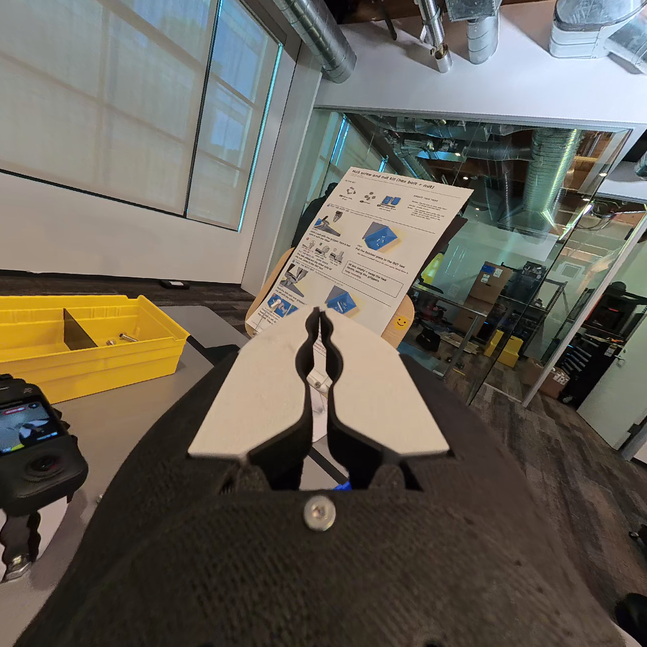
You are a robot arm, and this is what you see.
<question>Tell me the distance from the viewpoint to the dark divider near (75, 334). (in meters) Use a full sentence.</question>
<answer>The estimated depth of the dark divider near (75, 334) from the camera is 0.53 meters.</answer>
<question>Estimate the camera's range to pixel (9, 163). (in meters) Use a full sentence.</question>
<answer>From the lens, pixel (9, 163) is about 1.92 meters away.</answer>
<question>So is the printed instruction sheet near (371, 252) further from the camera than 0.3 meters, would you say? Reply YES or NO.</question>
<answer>YES</answer>
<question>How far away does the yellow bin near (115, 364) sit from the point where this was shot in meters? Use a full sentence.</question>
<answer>In this image, the depth of the yellow bin near (115, 364) is roughly 0.48 meters.</answer>
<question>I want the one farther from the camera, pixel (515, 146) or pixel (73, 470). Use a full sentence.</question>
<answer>For pixel (515, 146) versus pixel (73, 470), the deeper object is pixel (515, 146).</answer>
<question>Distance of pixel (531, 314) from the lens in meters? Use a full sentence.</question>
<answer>Relative to the camera, pixel (531, 314) sits at a depth of 4.95 meters.</answer>
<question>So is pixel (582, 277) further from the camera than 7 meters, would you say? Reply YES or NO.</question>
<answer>NO</answer>
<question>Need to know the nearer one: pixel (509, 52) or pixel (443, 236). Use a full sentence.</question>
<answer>Pixel (509, 52) and pixel (443, 236) differ in depth, and the closer of them is pixel (443, 236).</answer>
